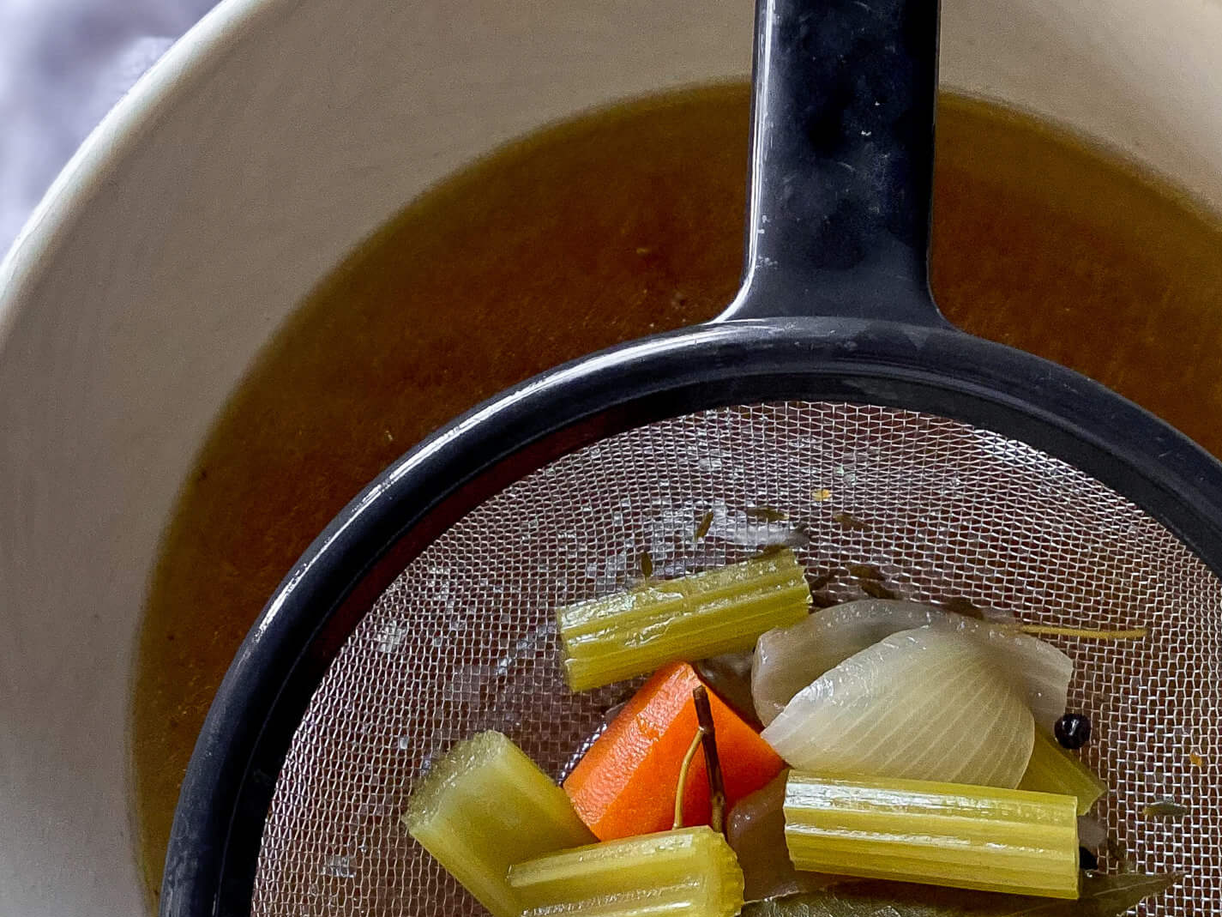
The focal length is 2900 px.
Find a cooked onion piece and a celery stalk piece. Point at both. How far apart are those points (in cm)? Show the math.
Cooked onion piece: pixel (893, 618), depth ≈ 42.8 cm
Celery stalk piece: pixel (935, 833), depth ≈ 39.5 cm
Gap in the image plane ≈ 3.0 cm
Depth gap = 42.8 - 39.5 = 3.3 cm
Total distance = √(gap in the image plane² + depth gap²) = √(3.0² + 3.3²) = 4.5 cm
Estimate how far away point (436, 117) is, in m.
0.448
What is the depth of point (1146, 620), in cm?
43.1
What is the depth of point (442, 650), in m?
0.427
